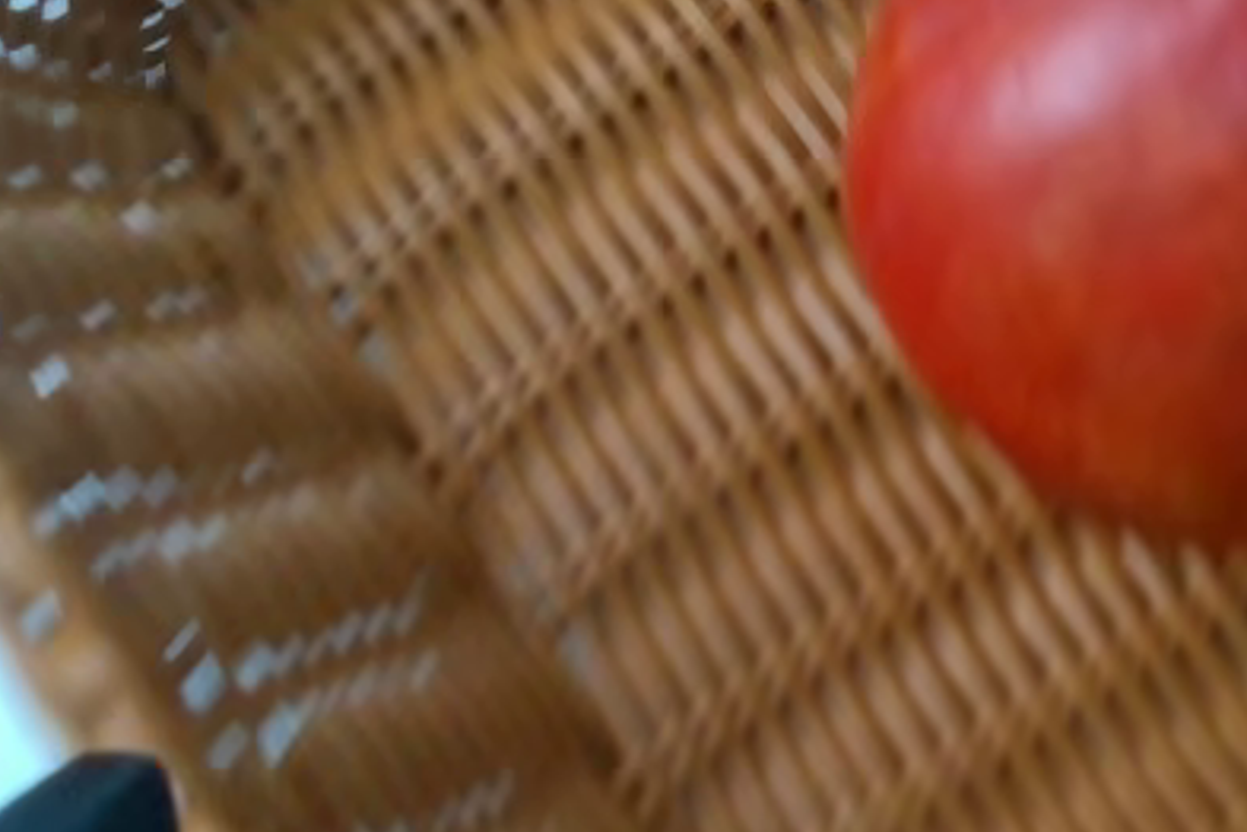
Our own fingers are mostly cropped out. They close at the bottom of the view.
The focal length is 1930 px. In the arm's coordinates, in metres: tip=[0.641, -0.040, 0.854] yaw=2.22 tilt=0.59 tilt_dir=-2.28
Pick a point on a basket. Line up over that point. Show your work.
Basket: pixel (490, 598)
Going straight down, the gripper lands at: (1004, 733)
Error right in the picture ≈ -0.065 m
Error up in the picture ≈ 0.018 m
Picture right, in the arm's axes = (cos(yaw), sin(yaw)) = (cos(2.22), sin(2.22)) = (-0.605, 0.797)
Picture up, in the arm's axes = (-sin(yaw), cos(yaw)) = (-0.797, -0.605)
Move = error right · picture right + error up · picture up = -0.065 · (-0.605, 0.797) + 0.018 · (-0.797, -0.605) = (0.025, -0.063) m
New position = tip + move = (0.641, -0.040) + (0.025, -0.063) = (0.666, -0.103) m
Distance to move = √(0.025² + (-0.063)²) = 0.068 m
Already lined up (within 0.02 m)? 0.068 ≥ 0.02, so no
